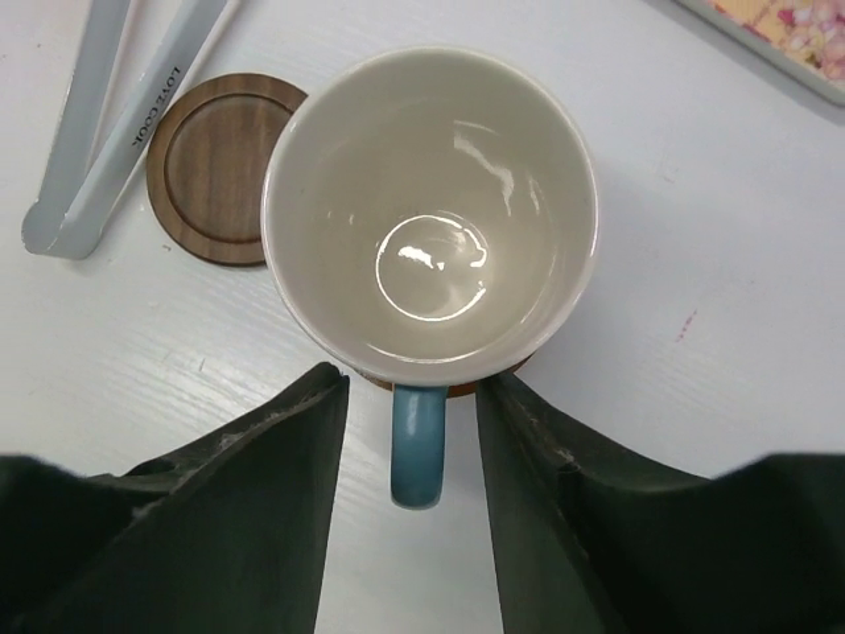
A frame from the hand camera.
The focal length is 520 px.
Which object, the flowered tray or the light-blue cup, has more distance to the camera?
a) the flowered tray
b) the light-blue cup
a

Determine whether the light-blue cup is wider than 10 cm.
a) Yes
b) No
b

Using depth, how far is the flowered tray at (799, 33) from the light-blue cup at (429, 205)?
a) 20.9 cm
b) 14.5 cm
a

